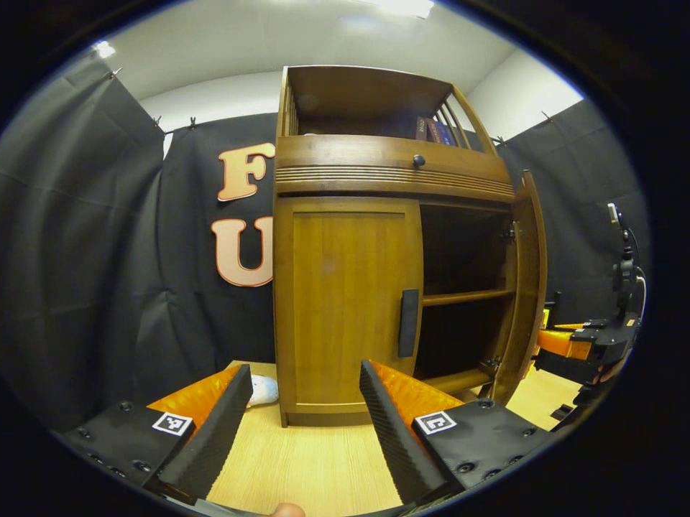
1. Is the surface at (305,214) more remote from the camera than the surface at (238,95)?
no
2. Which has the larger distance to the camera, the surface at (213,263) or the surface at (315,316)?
the surface at (213,263)
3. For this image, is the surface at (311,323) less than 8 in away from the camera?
no
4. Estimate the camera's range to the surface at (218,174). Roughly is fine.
about 35 in
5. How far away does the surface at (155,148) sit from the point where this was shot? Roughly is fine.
about 28 in
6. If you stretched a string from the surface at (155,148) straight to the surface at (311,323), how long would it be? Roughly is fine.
about 47 in
